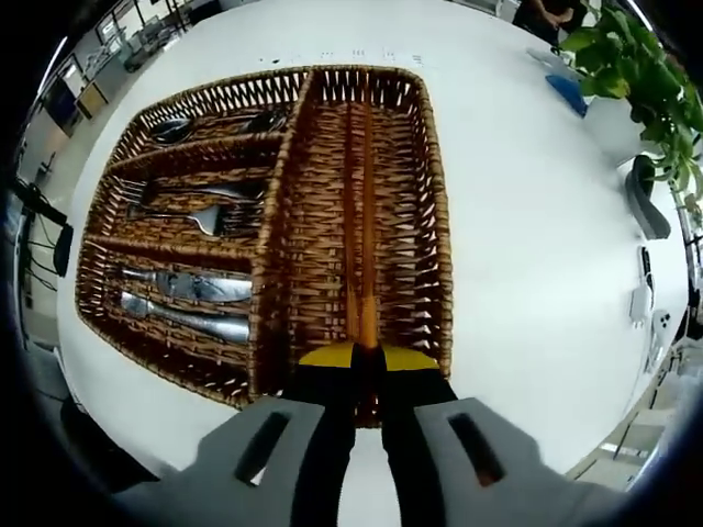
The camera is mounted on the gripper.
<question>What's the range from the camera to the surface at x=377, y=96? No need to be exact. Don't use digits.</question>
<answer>Eighteen centimetres.</answer>
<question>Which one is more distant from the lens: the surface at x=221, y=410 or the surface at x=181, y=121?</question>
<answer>The surface at x=181, y=121.</answer>
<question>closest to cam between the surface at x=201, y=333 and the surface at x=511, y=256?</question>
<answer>The surface at x=201, y=333.</answer>
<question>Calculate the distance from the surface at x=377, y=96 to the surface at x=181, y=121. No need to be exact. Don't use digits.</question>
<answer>Twenty-two centimetres.</answer>
